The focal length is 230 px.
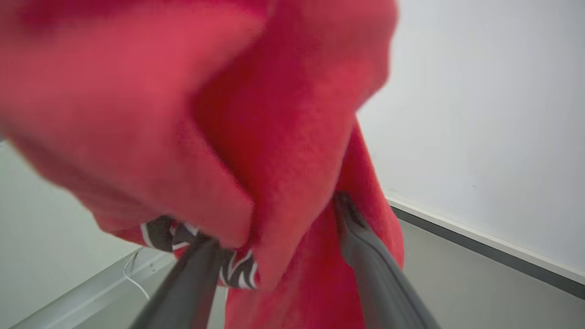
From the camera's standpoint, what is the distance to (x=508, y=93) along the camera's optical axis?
412 millimetres

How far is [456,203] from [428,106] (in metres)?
0.29

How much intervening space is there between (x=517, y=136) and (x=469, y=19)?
0.25 m

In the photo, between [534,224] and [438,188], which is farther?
[438,188]

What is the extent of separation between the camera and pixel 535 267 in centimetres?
49.0

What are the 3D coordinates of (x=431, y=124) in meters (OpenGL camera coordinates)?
(0.348, 0.144, -0.552)

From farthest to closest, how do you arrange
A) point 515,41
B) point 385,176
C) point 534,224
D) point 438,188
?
1. point 385,176
2. point 438,188
3. point 534,224
4. point 515,41

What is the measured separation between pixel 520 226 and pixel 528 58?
1.264ft

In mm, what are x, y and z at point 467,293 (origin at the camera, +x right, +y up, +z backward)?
(396, -251, -489)

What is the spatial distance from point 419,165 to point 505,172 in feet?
0.64

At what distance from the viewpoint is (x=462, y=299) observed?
1.578ft

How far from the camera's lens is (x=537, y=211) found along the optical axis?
0.48m

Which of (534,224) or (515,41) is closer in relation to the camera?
(515,41)

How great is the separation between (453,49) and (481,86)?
0.09 metres

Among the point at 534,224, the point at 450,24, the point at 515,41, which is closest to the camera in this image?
the point at 515,41

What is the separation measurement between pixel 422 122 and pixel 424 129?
0.061 feet

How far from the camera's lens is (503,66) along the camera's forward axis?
0.40 meters

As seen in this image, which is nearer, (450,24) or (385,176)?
(450,24)

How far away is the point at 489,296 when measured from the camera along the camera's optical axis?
47.1 centimetres

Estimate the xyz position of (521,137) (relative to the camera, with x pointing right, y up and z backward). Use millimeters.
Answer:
(464, 91, -433)

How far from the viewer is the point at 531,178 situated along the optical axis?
1.496ft

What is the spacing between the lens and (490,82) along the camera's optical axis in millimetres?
424

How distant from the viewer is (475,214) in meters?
0.59
